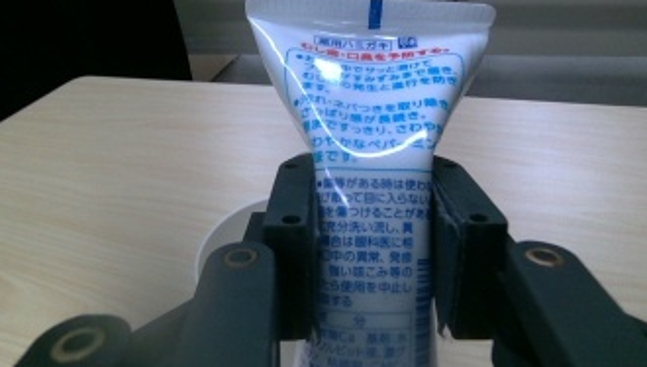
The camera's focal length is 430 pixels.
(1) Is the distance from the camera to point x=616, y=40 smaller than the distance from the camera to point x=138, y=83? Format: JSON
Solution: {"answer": false}
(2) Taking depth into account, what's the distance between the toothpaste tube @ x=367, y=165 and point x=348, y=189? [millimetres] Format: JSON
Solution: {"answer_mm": 6}
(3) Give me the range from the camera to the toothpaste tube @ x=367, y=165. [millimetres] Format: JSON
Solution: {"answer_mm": 88}
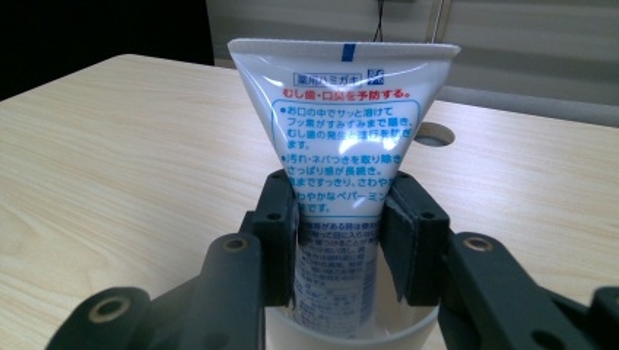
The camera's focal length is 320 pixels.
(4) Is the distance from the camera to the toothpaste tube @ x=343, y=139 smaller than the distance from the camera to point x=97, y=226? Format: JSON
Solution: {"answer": true}
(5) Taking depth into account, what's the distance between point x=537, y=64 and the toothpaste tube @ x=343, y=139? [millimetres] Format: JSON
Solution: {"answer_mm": 1505}
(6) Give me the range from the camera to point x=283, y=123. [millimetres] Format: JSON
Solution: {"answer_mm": 85}
